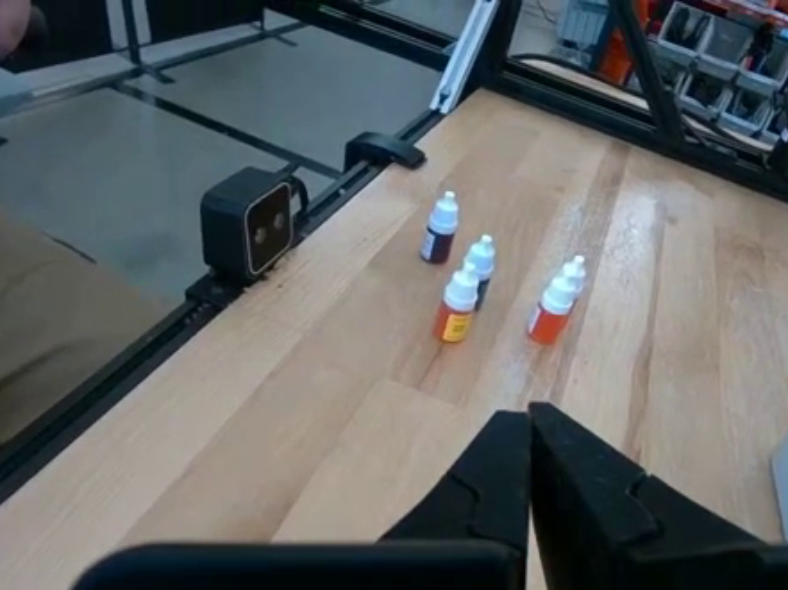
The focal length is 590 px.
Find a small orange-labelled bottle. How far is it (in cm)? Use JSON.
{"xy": [558, 303], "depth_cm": 33.3}
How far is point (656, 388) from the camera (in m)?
0.35
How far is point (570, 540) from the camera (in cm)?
7.7
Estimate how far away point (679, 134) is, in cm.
62.0
